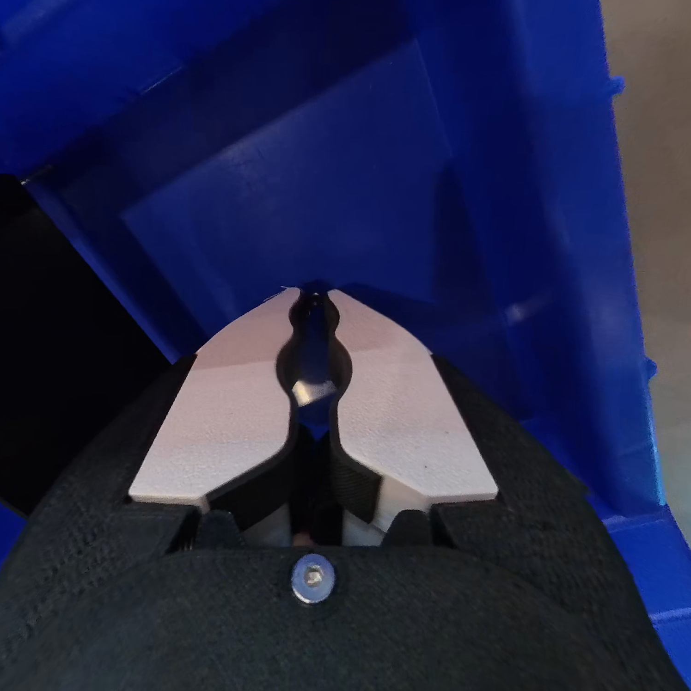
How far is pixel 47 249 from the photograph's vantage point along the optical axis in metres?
0.112

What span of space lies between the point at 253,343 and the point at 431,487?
2.17 inches

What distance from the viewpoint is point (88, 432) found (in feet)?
0.337

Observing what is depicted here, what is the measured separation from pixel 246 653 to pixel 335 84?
131 mm

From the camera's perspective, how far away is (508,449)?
7.5cm

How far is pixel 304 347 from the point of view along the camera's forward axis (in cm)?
15.6

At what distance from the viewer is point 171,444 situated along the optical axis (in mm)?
71

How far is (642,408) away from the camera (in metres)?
0.115

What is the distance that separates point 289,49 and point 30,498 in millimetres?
136

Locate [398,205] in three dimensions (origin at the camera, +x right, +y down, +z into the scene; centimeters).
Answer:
(1.8, -4.9, 12.7)

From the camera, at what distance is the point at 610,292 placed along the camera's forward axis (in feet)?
0.312

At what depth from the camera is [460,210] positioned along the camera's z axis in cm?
12.9

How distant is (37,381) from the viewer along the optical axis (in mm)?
94

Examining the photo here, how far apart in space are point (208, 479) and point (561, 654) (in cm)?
5.4

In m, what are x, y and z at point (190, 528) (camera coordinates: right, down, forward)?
(-0.025, 0.029, 0.060)

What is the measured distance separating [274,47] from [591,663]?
0.469ft

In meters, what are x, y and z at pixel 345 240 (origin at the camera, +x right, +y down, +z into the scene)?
(-0.001, -0.039, 0.133)

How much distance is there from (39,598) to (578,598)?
0.242 ft
